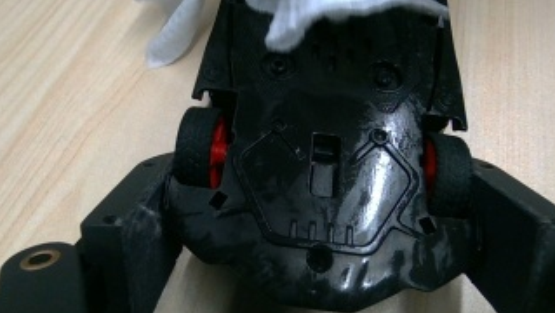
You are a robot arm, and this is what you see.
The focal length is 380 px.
Q1. Pick the nearer of the surface at (147, 108) and the surface at (223, 266). Answer in a sentence.
A1. The surface at (223, 266) is in front.

Q2. Assess if the surface at (514, 226) is at a larger distance from the camera than the surface at (237, 4). True or false?
A2. False

Q3. Find the distance between the toy car at (327, 169) and the camera. [meters] Tell me briefly.
A3. 0.076 meters.

Q4. Checking: how far is the surface at (261, 171) from my camera right now? [meters] Tell me briefly.
A4. Approximately 0.076 meters.

Q5. What's the distance from my viewpoint to the surface at (301, 207)? [meters] Answer in a sentence.
A5. The surface at (301, 207) sits about 0.073 meters away.

Q6. Give me the range from the camera to the surface at (359, 273). [meters] Answer in a sentence.
A6. The camera is 0.068 meters from the surface at (359, 273).

